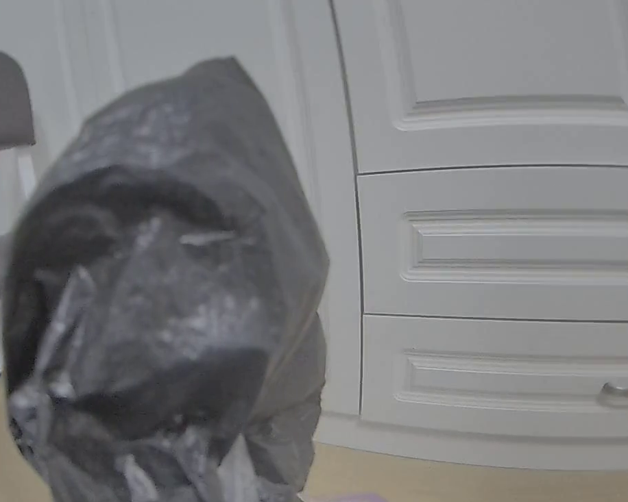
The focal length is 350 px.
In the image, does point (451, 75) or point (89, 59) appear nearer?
point (451, 75)

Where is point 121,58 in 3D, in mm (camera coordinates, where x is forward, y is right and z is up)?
(476, -288, 321)

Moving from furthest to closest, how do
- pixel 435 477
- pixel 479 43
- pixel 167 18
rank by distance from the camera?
pixel 435 477 → pixel 167 18 → pixel 479 43

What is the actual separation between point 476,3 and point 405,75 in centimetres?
12.0

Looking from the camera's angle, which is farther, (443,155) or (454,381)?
(454,381)

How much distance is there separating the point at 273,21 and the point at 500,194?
343 mm

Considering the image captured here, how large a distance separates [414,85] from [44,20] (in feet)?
2.18

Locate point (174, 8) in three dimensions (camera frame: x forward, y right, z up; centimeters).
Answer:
(43.6, -17.7, 36.0)

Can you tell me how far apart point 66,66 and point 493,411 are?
90.5 centimetres

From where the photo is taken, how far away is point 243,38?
1.418ft

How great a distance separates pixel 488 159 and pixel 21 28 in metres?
0.86

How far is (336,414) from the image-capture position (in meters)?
0.57

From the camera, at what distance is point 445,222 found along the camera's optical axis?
44.4 centimetres

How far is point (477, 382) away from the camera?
487mm

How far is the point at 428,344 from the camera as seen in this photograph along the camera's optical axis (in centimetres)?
49.2

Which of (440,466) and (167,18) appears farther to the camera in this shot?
(440,466)

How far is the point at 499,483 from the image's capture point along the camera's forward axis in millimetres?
479

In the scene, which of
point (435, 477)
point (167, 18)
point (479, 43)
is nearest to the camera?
point (479, 43)

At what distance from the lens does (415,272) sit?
1.543ft

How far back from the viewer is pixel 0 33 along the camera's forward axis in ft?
1.68

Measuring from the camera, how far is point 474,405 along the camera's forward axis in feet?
1.63

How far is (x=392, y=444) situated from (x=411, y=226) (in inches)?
13.97

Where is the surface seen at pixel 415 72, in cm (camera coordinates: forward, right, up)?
(40.5, 12.5, 20.3)
